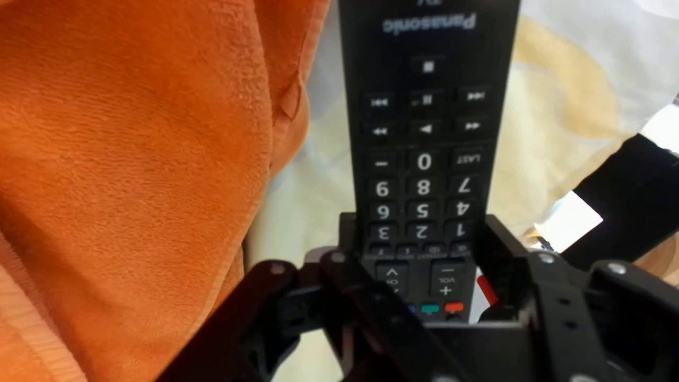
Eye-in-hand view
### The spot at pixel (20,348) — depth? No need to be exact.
0.21 m

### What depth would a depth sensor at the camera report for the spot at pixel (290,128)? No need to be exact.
0.21 m

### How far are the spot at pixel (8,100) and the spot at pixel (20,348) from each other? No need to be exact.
0.14 m

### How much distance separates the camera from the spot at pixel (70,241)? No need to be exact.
0.19 m

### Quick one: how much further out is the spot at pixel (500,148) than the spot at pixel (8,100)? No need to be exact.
0.13 m

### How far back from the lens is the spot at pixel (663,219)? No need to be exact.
0.41 m

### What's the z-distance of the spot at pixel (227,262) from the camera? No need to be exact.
0.23 m

